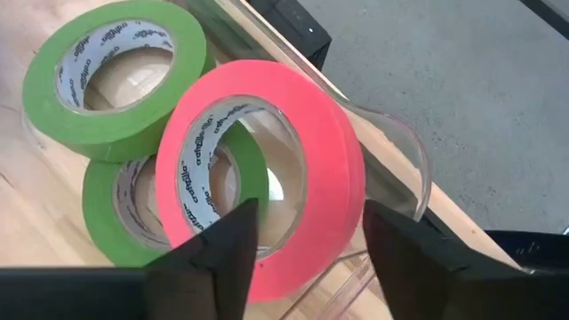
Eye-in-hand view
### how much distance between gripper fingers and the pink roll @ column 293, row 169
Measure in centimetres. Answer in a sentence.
The gap is 7.7 centimeters.

